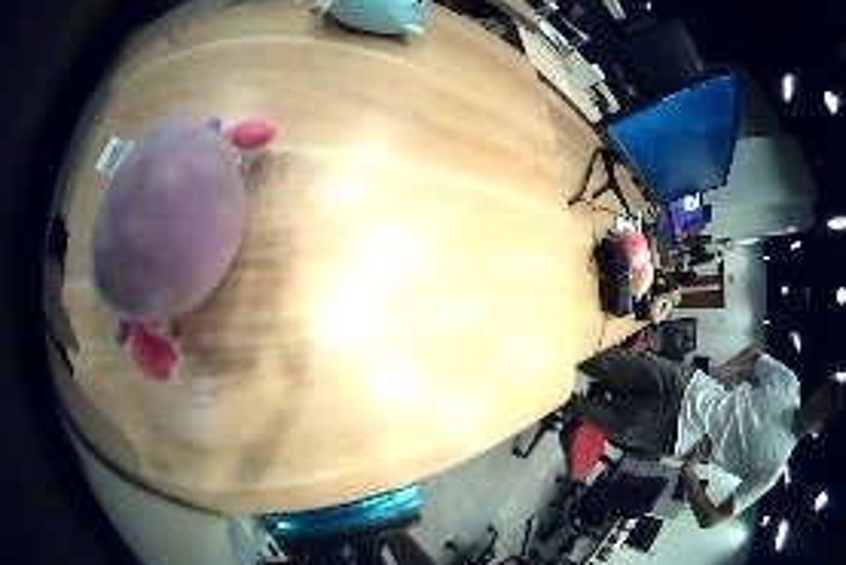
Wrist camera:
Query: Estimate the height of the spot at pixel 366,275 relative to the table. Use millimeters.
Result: 0 mm.
